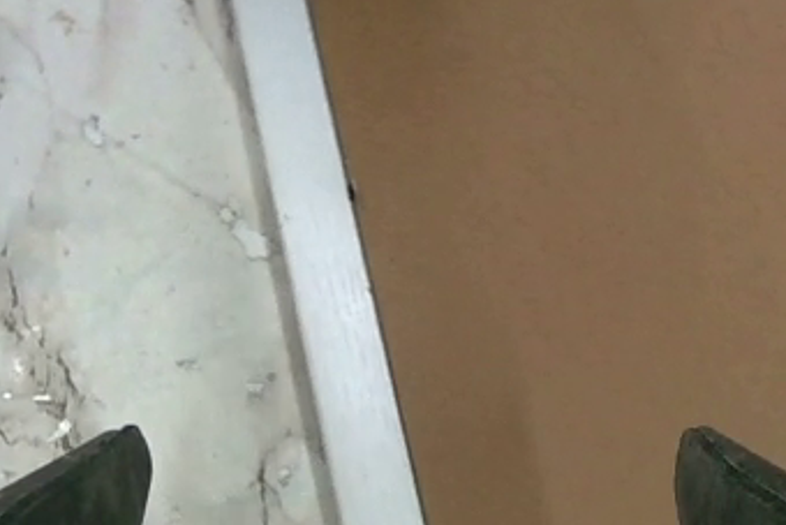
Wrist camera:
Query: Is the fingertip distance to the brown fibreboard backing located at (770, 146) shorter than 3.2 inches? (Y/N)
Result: N.
